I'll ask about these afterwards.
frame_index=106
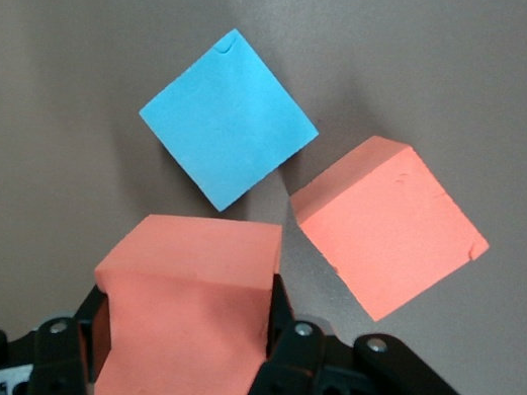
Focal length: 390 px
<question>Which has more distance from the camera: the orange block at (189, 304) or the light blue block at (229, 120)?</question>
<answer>The light blue block is the farther one.</answer>
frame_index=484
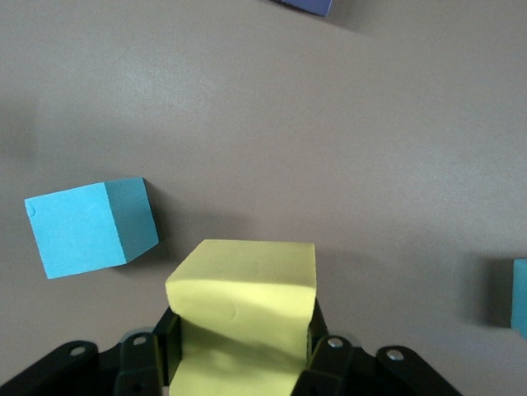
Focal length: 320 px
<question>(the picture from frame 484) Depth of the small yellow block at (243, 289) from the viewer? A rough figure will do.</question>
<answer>That's 13 cm.</answer>
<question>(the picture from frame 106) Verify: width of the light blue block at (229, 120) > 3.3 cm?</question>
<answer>Yep.</answer>
